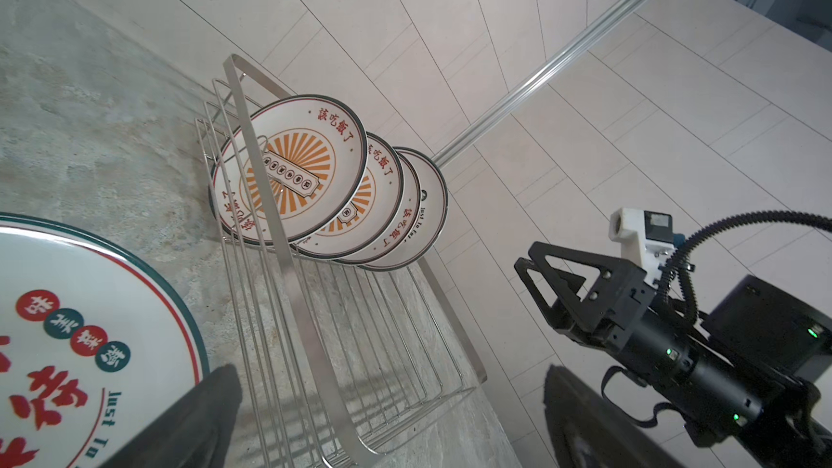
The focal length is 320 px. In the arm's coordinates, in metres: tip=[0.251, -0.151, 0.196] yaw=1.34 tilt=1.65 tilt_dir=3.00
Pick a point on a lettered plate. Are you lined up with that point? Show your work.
Lettered plate: pixel (64, 318)
Where the gripper would land if lowered straight down: below the picture
Offset right in the picture ~ -0.092 m
Offset up in the picture ~ 0.089 m
Picture right, in the arm's axes = (cos(yaw), sin(yaw)) = (cos(1.34), sin(1.34)) = (0.229, 0.973)
Picture up, in the arm's axes = (-sin(yaw), cos(yaw)) = (-0.973, 0.229)
Move = offset right * picture right + offset up * picture up = -0.092 * (0.229, 0.973) + 0.089 * (-0.973, 0.229) = (-0.108, -0.069) m
Target = tip + move = (0.251, -0.151) + (-0.108, -0.069) = (0.143, -0.220) m
Length of the move = sqrt((-0.108)**2 + (-0.069)**2) = 0.128 m
Lined up (within 0.02 m)? 0.128 >= 0.02, so no
